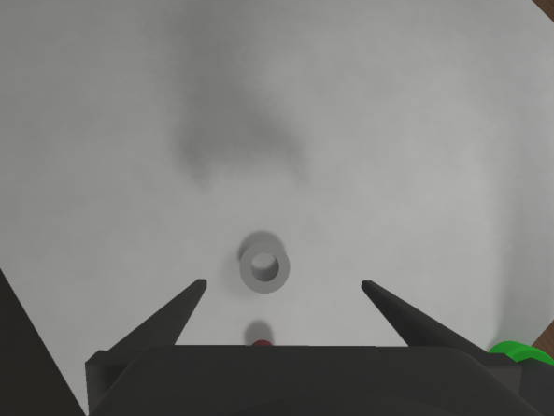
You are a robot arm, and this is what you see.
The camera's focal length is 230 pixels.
**Let me check the distance from the spot at 469,151 to the spot at 235,109. [centimeters] A rough figure will do. Leave out the unit.**
34

**Let me check the distance from the spot at 143,216 to the spot at 346,344. [centimeters] A rough figure will do. Leave out the unit.**
28

**Let me check the distance from the spot at 3,246 to the spot at 162,184. [centimeters] A rough figure will do. Leave out the unit.**
18

**The spot at 235,109 farther than the spot at 143,216 by? [centimeters] A rough figure will do. Leave out the unit.**
4

**Tell me the distance from the viewpoint to the spot at 3,246. [centimeters] A rough figure will do. Leave out the unit.**
24

**For this image, determine the depth of the spot at 346,344. [centimeters] A rough figure will do. Leave out the unit.**
27

**At what distance from the camera does the spot at 272,223 appear? [centimeters] A rough figure will do. Leave out the unit.**
29

**For this photo, is the spot at 469,151 or the spot at 162,184 closer to the camera?**
spot at 162,184

